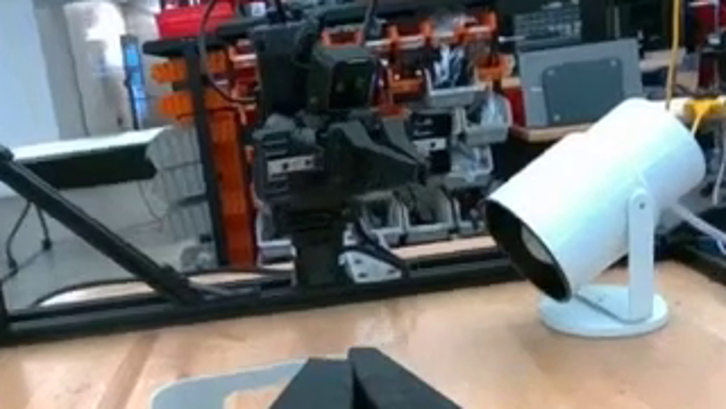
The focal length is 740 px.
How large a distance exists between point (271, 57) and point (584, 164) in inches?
10.50

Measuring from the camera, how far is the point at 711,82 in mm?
2668

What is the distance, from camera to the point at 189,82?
8.394 feet

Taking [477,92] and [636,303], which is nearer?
[636,303]

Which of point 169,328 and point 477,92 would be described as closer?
point 169,328

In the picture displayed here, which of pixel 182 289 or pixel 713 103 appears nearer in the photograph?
pixel 182 289

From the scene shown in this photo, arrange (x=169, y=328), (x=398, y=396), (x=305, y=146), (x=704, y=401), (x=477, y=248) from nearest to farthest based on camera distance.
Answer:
(x=398, y=396) < (x=704, y=401) < (x=305, y=146) < (x=169, y=328) < (x=477, y=248)

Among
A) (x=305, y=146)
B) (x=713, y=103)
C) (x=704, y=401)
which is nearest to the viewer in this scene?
(x=704, y=401)

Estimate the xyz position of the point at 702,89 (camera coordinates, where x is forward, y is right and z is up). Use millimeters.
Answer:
(2599, 1105, 372)

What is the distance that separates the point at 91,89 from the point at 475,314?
14.978 ft

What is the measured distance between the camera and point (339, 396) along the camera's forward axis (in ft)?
0.283

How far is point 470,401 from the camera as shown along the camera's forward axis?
531 millimetres

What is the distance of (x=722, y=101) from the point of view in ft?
7.406

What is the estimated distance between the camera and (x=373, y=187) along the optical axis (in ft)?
1.886

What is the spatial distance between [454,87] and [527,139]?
0.274m

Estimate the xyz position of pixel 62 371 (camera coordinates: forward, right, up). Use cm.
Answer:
(65.8, -28.2, -15.6)

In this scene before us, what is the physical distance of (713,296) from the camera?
68.0 centimetres

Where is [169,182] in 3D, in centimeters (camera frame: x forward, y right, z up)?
(275.4, -74.1, 8.1)

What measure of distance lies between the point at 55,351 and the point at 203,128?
76.37 inches

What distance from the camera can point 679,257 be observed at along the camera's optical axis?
30.54 inches

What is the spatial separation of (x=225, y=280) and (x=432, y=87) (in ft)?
5.140

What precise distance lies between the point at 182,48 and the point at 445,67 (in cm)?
86.9

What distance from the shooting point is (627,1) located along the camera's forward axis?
4156 millimetres
